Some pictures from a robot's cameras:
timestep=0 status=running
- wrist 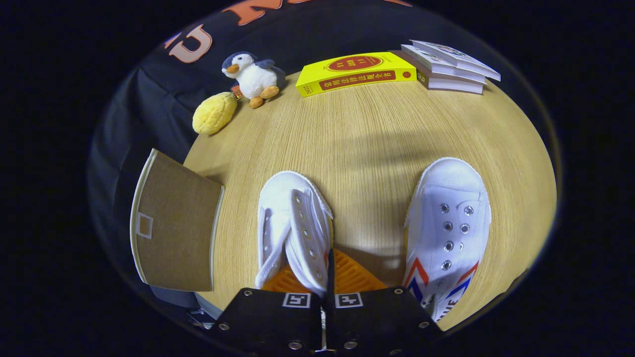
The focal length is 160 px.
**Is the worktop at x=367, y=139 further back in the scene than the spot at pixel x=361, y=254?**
yes

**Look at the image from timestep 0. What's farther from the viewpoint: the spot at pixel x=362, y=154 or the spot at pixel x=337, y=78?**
the spot at pixel x=337, y=78

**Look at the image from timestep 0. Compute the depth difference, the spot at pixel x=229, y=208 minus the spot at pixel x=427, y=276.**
171 mm

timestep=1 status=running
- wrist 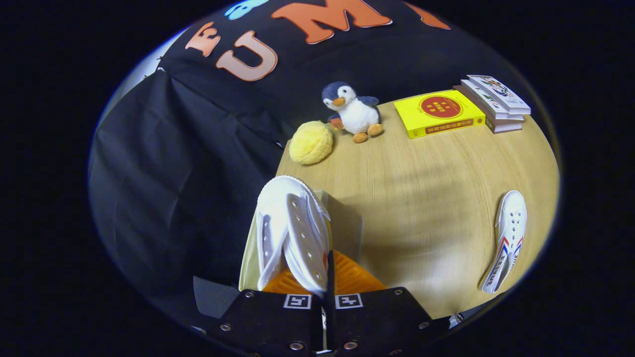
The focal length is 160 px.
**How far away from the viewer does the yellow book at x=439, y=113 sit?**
326 mm

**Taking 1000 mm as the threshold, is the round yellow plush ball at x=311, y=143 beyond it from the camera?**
no

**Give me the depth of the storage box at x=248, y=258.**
299 mm

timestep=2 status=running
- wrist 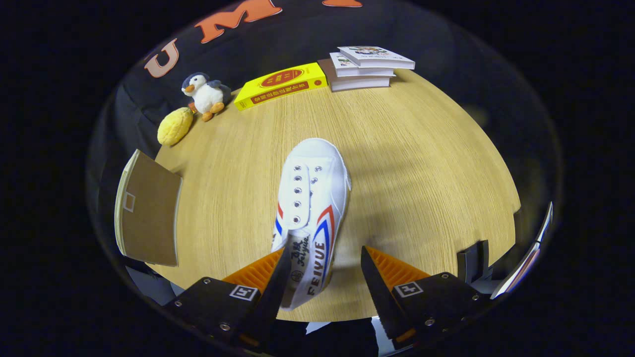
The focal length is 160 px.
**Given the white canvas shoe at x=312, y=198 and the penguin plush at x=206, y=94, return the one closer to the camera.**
the white canvas shoe

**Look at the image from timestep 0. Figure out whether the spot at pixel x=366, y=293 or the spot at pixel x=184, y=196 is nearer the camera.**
the spot at pixel x=366, y=293

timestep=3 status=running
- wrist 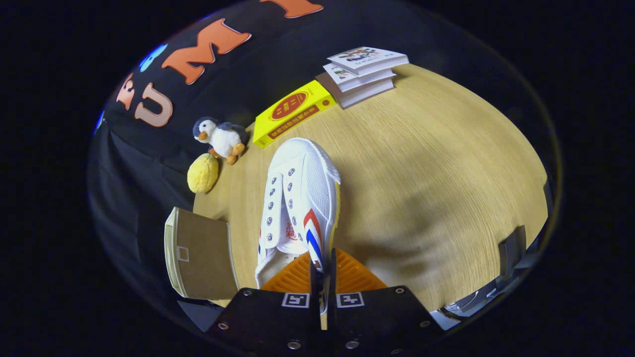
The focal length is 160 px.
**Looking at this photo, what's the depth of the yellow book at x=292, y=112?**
393 mm

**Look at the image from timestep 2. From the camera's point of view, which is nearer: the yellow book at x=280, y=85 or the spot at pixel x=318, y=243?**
the spot at pixel x=318, y=243

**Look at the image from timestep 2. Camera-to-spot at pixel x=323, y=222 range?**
156 mm

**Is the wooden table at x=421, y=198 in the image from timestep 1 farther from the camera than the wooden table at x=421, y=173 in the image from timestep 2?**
yes

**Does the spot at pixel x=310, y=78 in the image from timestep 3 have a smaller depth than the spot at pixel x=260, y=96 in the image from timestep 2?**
no

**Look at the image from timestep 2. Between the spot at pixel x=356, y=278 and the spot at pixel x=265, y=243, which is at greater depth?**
the spot at pixel x=265, y=243

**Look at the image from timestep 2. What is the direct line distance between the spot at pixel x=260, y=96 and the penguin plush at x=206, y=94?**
218 mm

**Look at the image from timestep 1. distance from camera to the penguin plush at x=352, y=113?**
432 mm

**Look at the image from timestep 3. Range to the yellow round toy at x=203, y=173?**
491 mm

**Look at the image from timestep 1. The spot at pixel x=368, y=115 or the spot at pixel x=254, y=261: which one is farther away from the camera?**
the spot at pixel x=368, y=115

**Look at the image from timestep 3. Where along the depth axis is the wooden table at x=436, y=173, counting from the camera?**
201 mm

